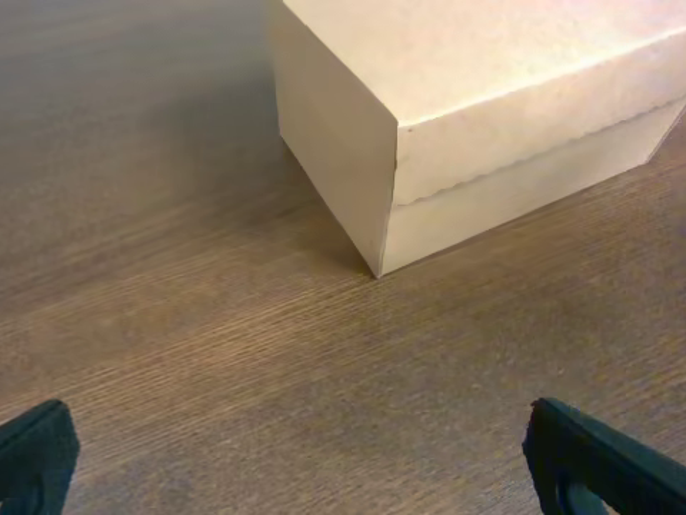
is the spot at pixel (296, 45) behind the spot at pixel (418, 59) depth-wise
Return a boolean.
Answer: True
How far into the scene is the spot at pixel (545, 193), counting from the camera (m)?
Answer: 0.266 m
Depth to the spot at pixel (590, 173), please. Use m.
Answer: 0.275 m
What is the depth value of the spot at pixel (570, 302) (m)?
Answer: 0.242 m
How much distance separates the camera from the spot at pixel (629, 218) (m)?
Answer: 0.277 m
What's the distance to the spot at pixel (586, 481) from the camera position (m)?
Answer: 0.080 m
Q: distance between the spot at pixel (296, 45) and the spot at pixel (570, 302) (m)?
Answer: 0.186 m
